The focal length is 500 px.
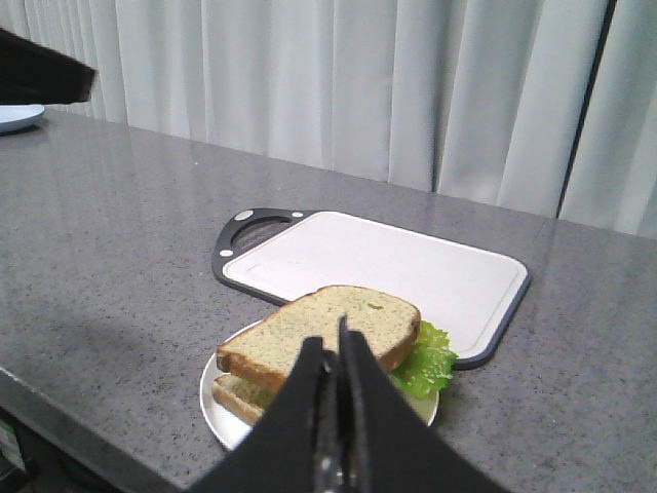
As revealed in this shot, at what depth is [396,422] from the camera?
0.08 meters

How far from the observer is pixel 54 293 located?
537 mm

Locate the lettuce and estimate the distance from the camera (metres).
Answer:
(426, 362), 0.382 metres

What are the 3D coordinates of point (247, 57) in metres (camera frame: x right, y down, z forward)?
(-0.146, -0.334, 0.956)

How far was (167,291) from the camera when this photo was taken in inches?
21.48

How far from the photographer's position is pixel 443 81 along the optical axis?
79.4cm

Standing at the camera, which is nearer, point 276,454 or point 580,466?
point 276,454

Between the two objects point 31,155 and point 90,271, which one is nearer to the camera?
point 90,271

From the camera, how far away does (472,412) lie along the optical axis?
397 millimetres

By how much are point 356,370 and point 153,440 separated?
1.063 feet

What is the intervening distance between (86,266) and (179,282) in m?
0.12

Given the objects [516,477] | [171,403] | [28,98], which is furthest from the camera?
[171,403]

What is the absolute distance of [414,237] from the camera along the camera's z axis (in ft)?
2.20

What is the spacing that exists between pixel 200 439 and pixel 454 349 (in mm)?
229

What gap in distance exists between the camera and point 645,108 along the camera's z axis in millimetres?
663

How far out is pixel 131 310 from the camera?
511 millimetres

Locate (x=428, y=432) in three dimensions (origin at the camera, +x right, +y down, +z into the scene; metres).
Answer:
(0.015, 0.029, 0.075)

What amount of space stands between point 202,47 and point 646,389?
0.92 m
